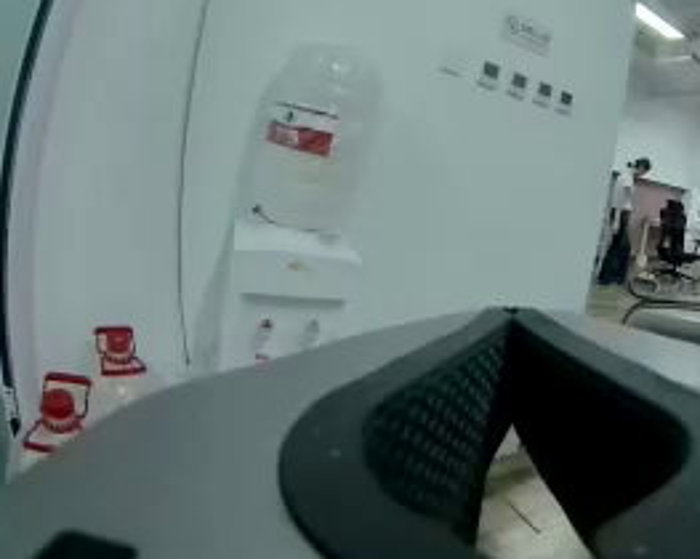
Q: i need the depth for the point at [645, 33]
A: Around 9 feet
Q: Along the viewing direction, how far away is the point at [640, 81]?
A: Around 11 feet
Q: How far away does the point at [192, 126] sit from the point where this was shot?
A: Around 3 feet
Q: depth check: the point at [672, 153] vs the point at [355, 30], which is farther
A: The point at [672, 153]
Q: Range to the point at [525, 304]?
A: Around 5 feet
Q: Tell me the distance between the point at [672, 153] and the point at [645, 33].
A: Around 6 feet
